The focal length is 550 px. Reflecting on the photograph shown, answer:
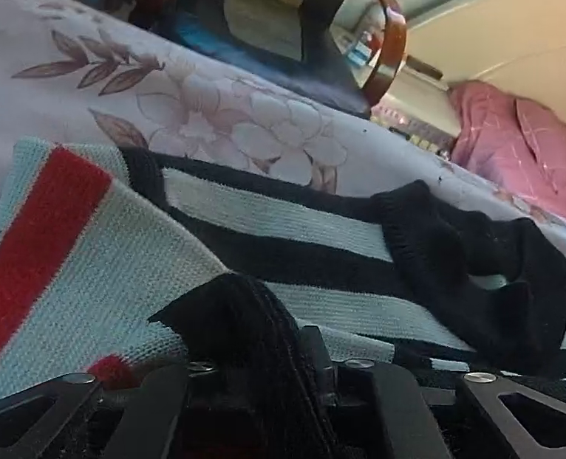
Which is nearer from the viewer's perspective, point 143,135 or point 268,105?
point 143,135

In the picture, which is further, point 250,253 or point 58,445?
point 250,253

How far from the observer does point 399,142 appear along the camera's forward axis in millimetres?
321

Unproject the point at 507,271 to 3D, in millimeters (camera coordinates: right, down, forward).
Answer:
(122, 24, 285)

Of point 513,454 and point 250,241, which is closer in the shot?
point 513,454

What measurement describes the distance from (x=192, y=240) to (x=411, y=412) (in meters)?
0.096

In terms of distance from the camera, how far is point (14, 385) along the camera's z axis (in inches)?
4.80

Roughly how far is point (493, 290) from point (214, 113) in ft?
0.535

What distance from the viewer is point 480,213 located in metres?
0.304

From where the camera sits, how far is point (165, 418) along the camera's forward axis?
0.082 m

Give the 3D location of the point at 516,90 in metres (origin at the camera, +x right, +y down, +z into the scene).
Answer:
(0.775, -0.454, 1.678)

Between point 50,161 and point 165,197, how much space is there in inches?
1.78

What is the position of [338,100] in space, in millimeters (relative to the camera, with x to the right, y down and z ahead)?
(112, -256, 1081)

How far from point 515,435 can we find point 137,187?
0.477ft

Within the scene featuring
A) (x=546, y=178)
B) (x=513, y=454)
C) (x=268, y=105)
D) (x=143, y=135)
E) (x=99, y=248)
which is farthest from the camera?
(x=546, y=178)

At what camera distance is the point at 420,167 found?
30.8cm

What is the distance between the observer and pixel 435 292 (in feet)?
0.790

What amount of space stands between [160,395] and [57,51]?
181 millimetres

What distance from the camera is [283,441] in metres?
0.097

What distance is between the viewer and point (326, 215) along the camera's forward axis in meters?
0.237

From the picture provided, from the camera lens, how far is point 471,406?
89mm

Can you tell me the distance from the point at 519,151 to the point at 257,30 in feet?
2.796

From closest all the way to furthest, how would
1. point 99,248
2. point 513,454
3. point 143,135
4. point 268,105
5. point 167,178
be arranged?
1. point 513,454
2. point 99,248
3. point 167,178
4. point 143,135
5. point 268,105
